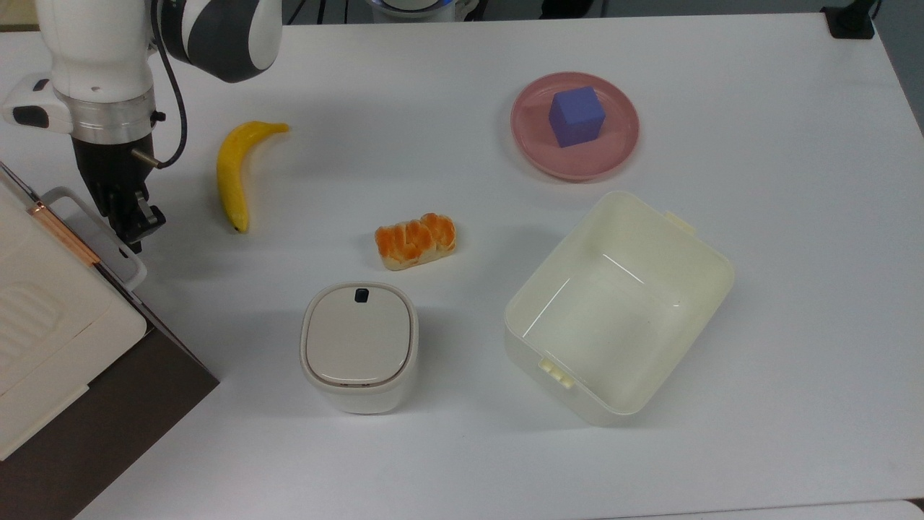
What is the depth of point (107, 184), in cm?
65.8
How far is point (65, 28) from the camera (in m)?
0.540
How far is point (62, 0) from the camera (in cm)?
52.6
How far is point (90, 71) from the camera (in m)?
0.570
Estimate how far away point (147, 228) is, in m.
0.689
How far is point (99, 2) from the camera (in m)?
0.533
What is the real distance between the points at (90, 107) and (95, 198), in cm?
17.5
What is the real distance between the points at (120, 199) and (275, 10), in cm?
26.5
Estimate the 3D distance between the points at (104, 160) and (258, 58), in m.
0.185
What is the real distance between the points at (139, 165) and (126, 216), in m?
0.076
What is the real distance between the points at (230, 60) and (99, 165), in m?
0.173
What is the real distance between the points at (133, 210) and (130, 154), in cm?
7.1
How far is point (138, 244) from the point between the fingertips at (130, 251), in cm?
2.5
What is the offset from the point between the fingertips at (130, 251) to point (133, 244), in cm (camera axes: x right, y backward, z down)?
1.5, 2.2, -0.8
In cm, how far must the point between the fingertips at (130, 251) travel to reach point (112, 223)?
5.0
